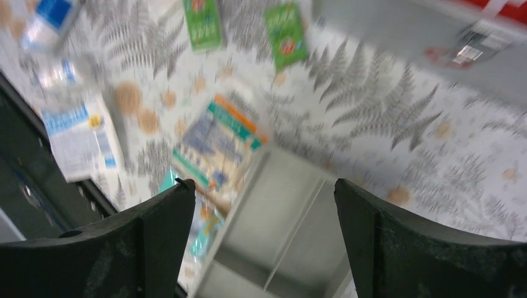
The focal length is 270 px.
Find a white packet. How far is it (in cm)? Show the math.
Pixel: (86, 151)
Endpoints: (73, 107), (93, 172)
Span in the image = √((93 - 73)² + (172 - 107)²) = 68 px
Physical span ≈ 8.2 cm
Depth = focal length · physical span / span in the image = 270 · 8.2 / 68 = 32.6 cm
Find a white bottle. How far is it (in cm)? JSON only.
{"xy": [45, 41], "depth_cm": 31.9}
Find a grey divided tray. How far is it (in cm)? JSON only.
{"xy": [277, 257], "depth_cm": 32.0}
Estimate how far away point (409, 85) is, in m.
0.276
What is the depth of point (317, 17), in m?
0.285
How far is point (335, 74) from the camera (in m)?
0.288
